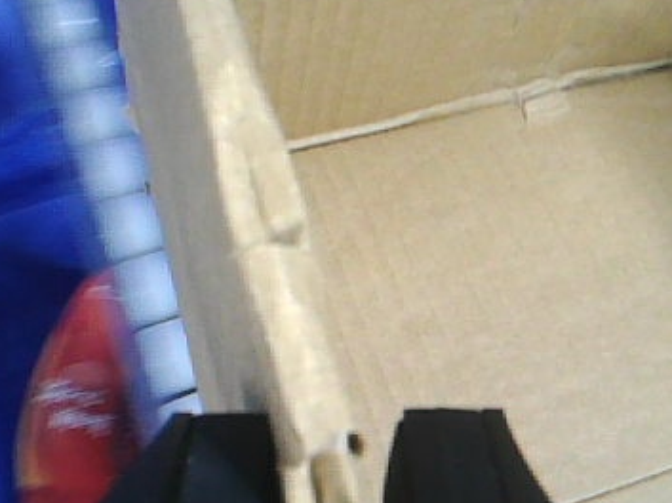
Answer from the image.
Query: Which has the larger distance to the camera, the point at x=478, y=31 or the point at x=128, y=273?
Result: I'd go with the point at x=128, y=273.
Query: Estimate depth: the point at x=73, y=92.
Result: 19.9 inches.
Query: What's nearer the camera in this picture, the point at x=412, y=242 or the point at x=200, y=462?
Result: The point at x=200, y=462, I think.
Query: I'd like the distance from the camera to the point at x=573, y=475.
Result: 12.1 inches, roughly.
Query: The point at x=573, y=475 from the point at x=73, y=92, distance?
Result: About 13.2 inches, straight-line.
